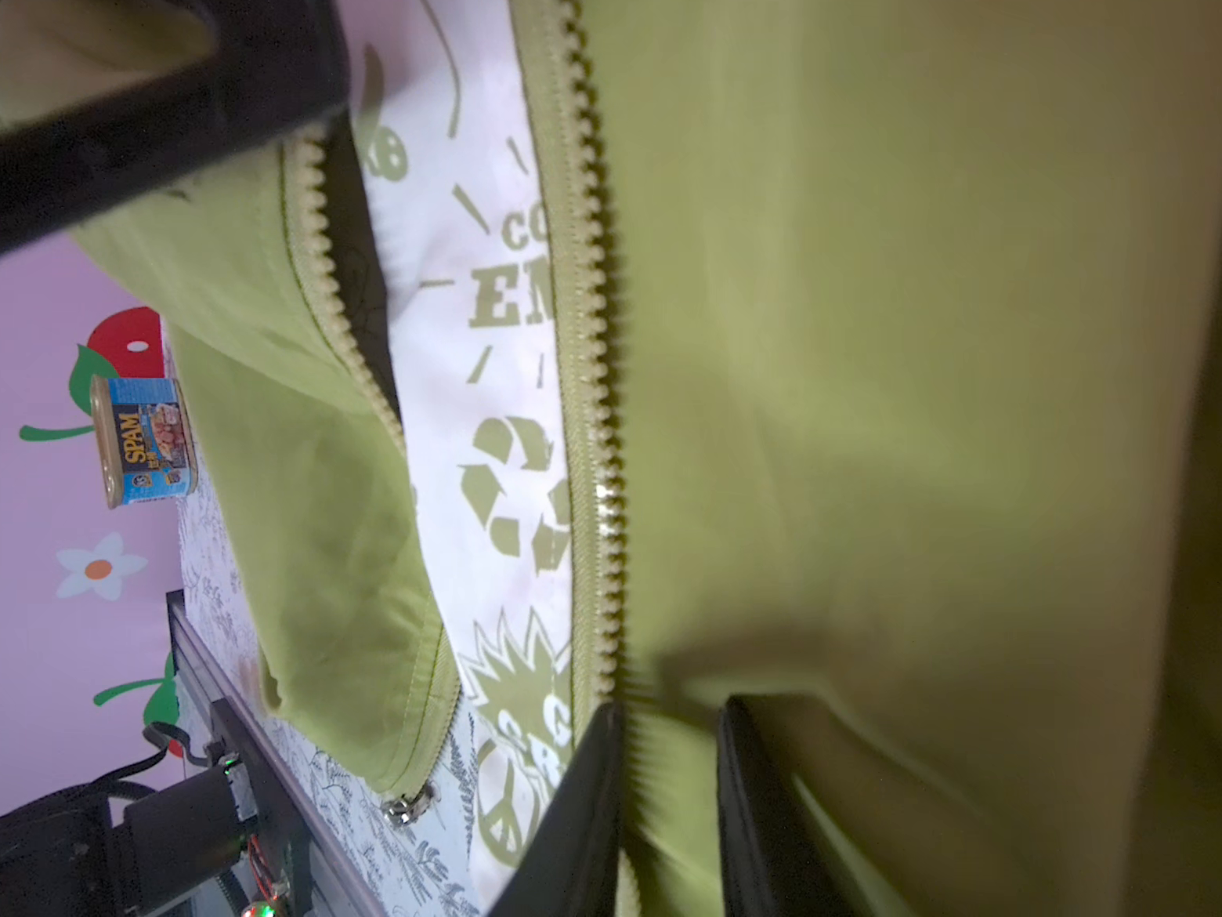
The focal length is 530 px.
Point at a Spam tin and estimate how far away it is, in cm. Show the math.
Pixel: (142, 432)
Edges: (133, 378), (154, 499)
Apparent span = sqrt((154 - 133)**2 + (499 - 378)**2) = 123 px
True span ~ 9.8 cm
Depth = focal length * true span / apparent span = 530 * 9.8 / 123 = 42.2 cm
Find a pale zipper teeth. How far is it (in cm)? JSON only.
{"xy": [305, 150], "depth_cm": 9.1}
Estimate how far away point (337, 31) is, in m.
0.072
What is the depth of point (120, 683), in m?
0.548
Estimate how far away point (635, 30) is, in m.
0.070
